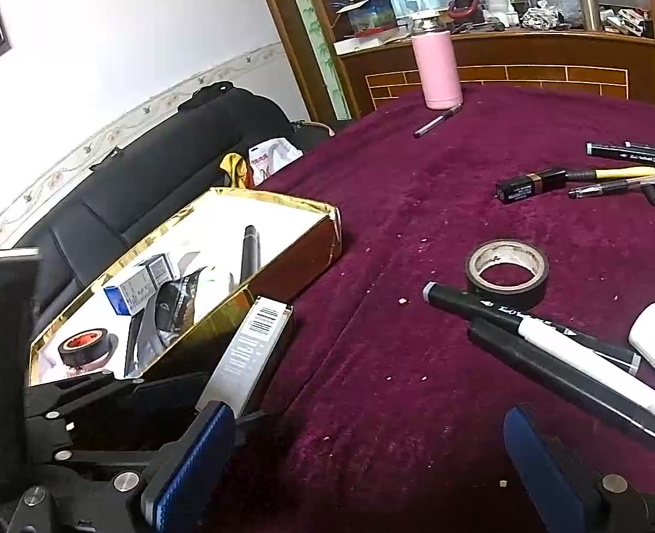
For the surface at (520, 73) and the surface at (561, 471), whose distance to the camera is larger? The surface at (520, 73).
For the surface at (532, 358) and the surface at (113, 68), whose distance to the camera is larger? The surface at (113, 68).
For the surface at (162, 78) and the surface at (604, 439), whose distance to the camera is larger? The surface at (162, 78).
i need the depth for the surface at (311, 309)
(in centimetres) Around 27.7 centimetres.
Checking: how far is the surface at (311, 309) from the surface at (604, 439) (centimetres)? Around 21.7 centimetres.
